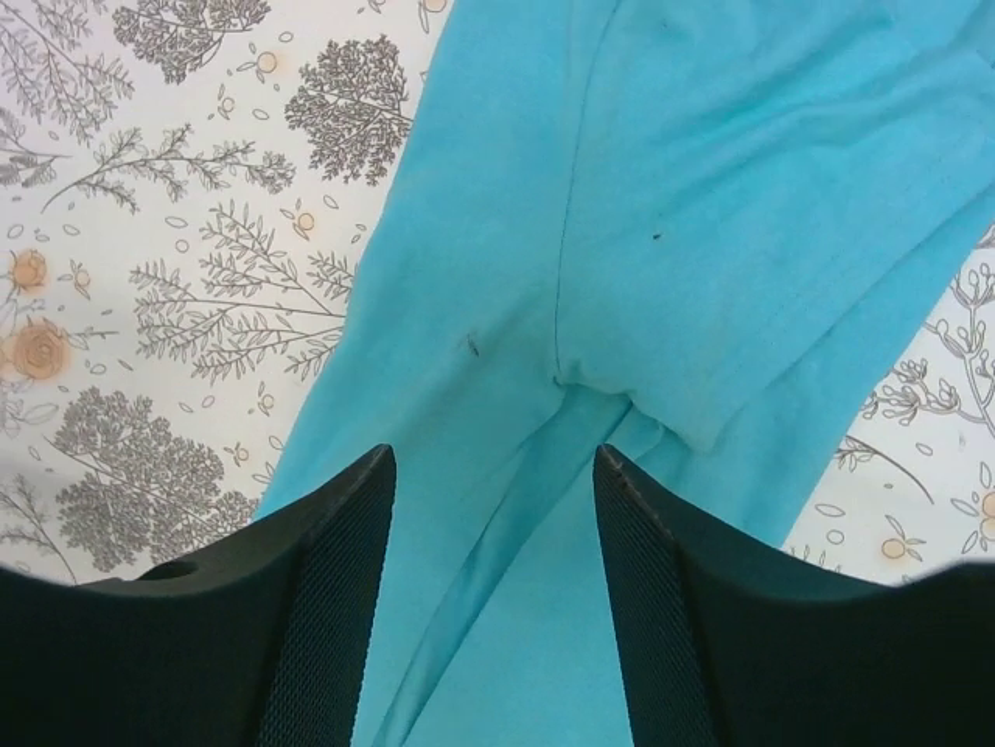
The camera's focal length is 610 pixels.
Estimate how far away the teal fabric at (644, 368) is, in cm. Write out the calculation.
Physical span ≈ 20.3 cm
Edge pixels: (363, 260), (837, 443)
Span in pixels = √((837 - 363)² + (443 - 260)²) = 508 px
Distance = focal length · physical span / span in pixels = 610 · 20.3 / 508 = 24.4 cm
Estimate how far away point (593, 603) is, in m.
0.250
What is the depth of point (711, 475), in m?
0.249
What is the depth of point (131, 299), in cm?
28.7
